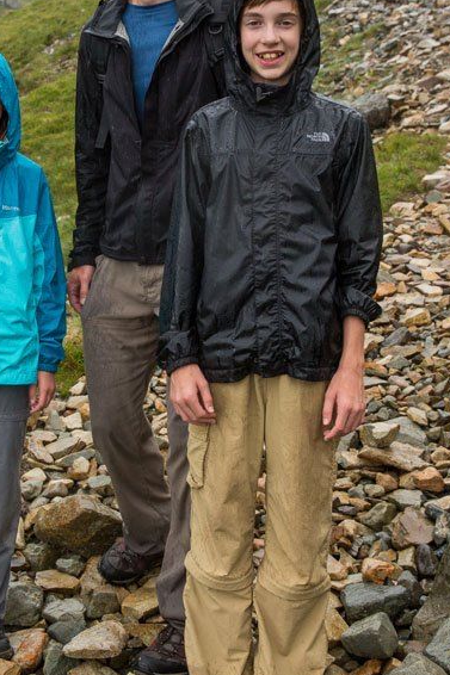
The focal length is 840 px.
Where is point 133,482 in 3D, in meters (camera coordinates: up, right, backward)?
(-0.89, -0.57, -5.19)

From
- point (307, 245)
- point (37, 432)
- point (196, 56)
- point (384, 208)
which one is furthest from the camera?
point (384, 208)

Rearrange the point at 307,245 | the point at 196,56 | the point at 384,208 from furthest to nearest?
the point at 384,208
the point at 196,56
the point at 307,245

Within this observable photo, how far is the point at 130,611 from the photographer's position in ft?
17.4

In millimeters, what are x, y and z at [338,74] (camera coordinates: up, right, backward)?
(5564, 2391, -17591)

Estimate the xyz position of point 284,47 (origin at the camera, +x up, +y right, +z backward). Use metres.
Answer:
(1.22, 0.25, -3.47)

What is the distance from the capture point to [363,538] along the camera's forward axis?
19.1 feet

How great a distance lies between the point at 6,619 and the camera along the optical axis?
5.33 meters

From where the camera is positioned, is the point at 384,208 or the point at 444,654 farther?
the point at 384,208

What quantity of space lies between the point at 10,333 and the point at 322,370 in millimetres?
1921

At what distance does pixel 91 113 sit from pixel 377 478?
346cm

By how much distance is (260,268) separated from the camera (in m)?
3.50

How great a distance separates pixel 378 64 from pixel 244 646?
15.4 metres

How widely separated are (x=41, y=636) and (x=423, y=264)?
603 centimetres

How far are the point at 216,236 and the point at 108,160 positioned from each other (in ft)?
4.83

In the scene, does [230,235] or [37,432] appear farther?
[37,432]

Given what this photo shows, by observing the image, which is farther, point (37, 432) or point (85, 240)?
point (37, 432)

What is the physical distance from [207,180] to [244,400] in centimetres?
96

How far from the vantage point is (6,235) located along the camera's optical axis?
4581mm

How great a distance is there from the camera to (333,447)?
3.80 meters

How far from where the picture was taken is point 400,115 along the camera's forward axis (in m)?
14.6

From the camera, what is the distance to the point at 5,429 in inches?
185

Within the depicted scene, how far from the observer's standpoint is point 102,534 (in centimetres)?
598
